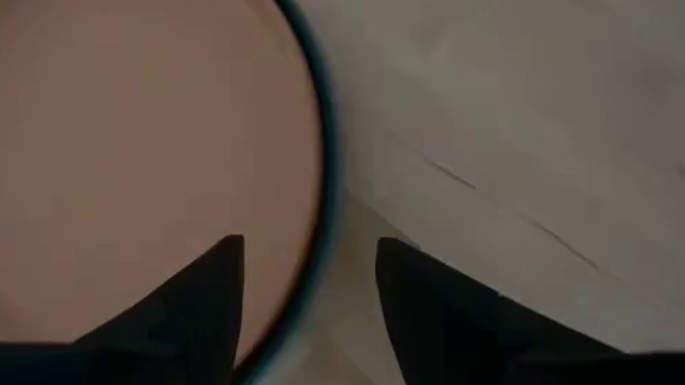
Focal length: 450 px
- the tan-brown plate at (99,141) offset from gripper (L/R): 8.4 cm to the left.
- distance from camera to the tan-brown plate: 18.6 cm.
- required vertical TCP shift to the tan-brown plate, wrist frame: 0.8 cm up.
